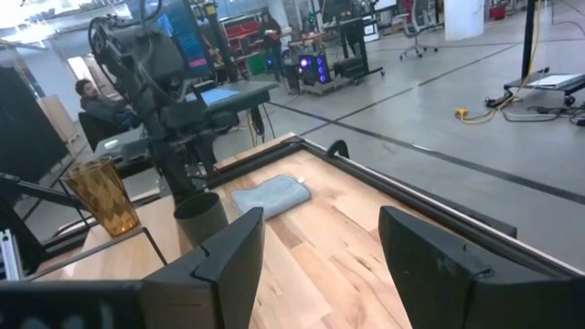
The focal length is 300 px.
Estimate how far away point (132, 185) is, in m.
1.02
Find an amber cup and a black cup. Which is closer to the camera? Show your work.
Amber cup: at (92, 178), depth ≈ 56.5 cm
Black cup: at (210, 218), depth ≈ 45.7 cm
Depths: 45.7 < 56.5
Answer: black cup
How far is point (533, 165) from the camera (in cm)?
194.4
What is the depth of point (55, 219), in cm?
295.6
